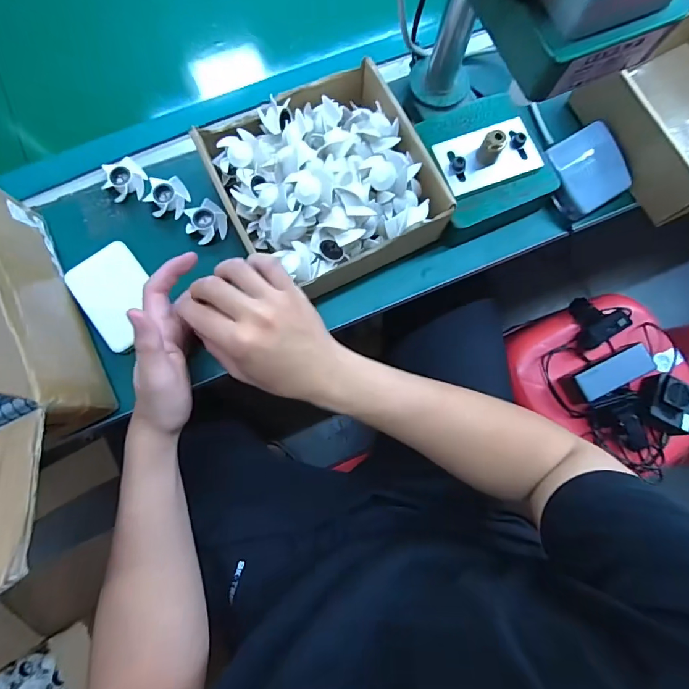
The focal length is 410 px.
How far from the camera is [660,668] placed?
186 millimetres

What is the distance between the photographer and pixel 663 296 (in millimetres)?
1249

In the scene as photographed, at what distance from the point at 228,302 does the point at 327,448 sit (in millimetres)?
828

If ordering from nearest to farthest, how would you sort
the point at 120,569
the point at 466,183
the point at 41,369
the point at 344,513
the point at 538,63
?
1. the point at 538,63
2. the point at 41,369
3. the point at 120,569
4. the point at 466,183
5. the point at 344,513

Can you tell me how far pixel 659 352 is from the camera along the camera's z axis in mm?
704

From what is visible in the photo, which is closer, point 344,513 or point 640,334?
point 344,513

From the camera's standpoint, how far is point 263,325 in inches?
12.38

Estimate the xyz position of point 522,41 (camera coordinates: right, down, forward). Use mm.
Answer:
(113, -193, 261)

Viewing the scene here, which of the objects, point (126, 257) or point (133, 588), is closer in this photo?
point (133, 588)

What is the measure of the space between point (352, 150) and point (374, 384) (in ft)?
0.729

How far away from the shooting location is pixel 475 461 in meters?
0.375

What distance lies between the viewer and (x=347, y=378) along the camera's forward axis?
0.356 metres

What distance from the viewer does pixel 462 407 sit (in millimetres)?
374

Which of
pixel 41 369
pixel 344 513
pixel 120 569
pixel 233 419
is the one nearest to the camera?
pixel 41 369

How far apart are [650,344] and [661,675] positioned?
65.7cm

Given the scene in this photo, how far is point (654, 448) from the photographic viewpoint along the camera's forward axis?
643 mm

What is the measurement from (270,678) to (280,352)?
0.240 metres

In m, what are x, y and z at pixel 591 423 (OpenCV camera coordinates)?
(0.394, 0.127, 0.656)

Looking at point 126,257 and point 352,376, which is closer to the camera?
point 352,376

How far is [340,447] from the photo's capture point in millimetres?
1097

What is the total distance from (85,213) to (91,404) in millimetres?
222

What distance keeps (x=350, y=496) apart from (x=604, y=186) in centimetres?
46.3

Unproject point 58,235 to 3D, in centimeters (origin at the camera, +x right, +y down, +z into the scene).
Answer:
(-30.9, -11.8, 44.4)
